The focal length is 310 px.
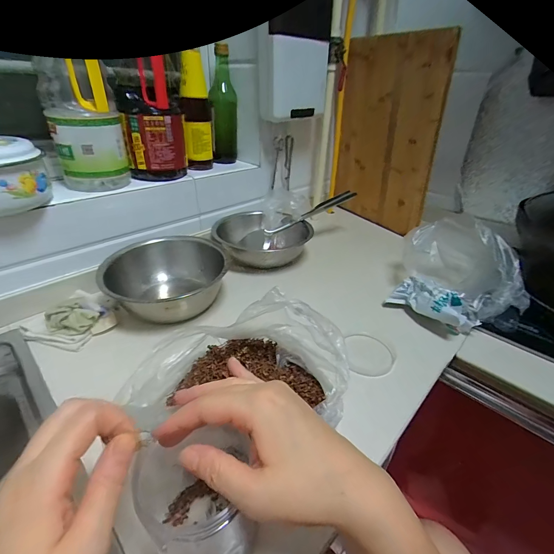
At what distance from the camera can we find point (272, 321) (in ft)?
1.286

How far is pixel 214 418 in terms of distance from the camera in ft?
0.668

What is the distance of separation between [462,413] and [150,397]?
0.543 meters

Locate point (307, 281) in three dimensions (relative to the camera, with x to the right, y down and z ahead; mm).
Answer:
(75, 10, 745)

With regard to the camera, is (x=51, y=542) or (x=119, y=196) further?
(x=119, y=196)

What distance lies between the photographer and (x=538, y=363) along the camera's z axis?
478 millimetres

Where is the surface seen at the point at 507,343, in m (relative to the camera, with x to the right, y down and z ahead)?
(0.374, 0.108, 0.495)

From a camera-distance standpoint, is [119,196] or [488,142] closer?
[119,196]

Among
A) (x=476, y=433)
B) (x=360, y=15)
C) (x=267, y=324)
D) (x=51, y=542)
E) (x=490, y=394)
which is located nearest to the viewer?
(x=51, y=542)

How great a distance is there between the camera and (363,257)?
2.565 feet

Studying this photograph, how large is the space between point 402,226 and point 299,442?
0.824 m

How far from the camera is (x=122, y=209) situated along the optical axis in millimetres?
625

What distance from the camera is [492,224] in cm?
81.0

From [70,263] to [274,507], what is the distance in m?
0.699

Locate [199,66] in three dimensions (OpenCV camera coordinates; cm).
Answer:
(-16.0, -43.2, 63.0)

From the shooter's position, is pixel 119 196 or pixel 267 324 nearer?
pixel 267 324

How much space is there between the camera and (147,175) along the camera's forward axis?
24.42 inches

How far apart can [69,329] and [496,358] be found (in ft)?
2.298

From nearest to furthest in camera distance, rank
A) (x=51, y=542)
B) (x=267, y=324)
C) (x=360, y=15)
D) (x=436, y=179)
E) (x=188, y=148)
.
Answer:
(x=51, y=542) → (x=267, y=324) → (x=188, y=148) → (x=360, y=15) → (x=436, y=179)

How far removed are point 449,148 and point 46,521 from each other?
1247 mm

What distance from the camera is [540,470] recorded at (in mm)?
501

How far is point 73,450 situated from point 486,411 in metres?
0.587

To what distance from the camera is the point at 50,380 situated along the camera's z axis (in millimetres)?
408
